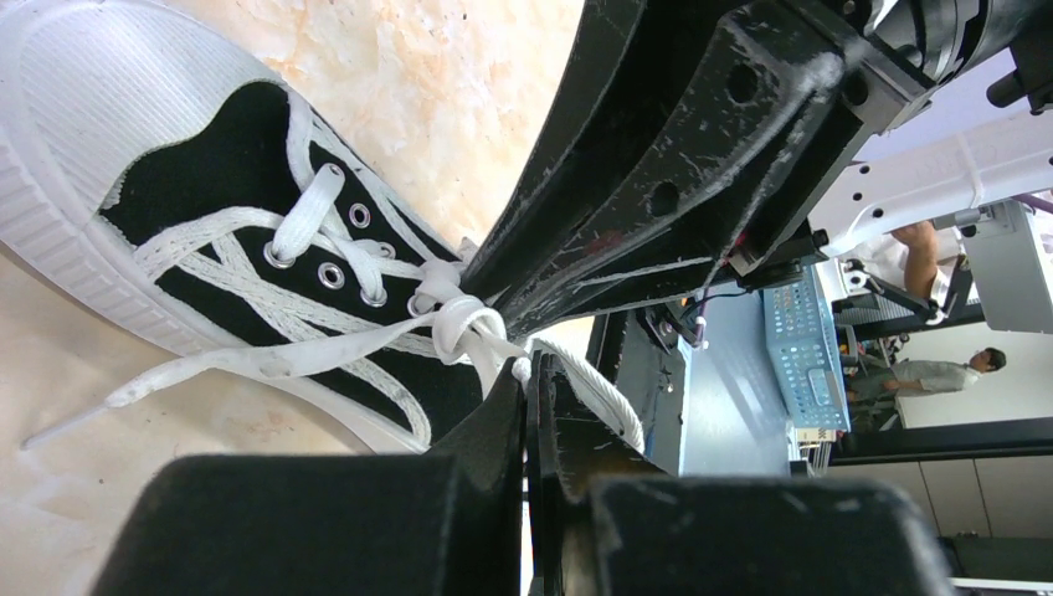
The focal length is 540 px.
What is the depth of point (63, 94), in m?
0.12
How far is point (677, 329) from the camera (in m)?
0.49
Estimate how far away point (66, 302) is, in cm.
14.7
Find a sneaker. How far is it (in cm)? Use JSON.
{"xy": [199, 211], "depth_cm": 14.2}
